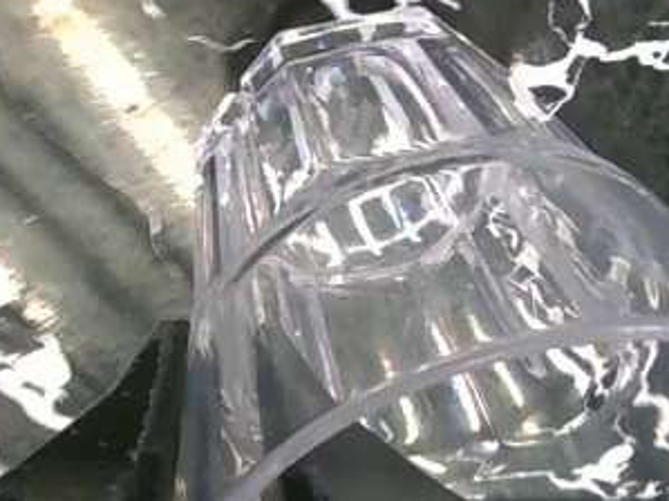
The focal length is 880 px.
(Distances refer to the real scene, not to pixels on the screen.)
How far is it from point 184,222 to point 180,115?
2.8cm

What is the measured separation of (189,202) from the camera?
19.8 cm

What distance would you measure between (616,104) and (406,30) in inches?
1.88

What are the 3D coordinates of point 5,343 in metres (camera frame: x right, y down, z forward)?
(-0.086, 0.024, 0.221)

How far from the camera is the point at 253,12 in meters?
0.171

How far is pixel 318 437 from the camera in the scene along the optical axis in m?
0.095

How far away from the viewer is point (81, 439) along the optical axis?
0.093 metres

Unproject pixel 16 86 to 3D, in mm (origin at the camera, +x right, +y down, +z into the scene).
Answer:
(-67, -35, 178)

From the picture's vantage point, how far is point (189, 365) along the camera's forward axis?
0.417 feet

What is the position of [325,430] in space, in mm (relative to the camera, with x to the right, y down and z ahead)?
(-1, 20, 97)

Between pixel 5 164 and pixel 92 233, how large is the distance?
2.6cm

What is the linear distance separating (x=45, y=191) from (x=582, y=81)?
0.388ft

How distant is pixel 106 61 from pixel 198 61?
0.019 m

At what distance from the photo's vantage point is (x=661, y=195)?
0.203 meters

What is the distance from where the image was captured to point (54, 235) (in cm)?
20.2

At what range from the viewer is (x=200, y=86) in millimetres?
180

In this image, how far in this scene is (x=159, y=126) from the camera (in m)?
0.185
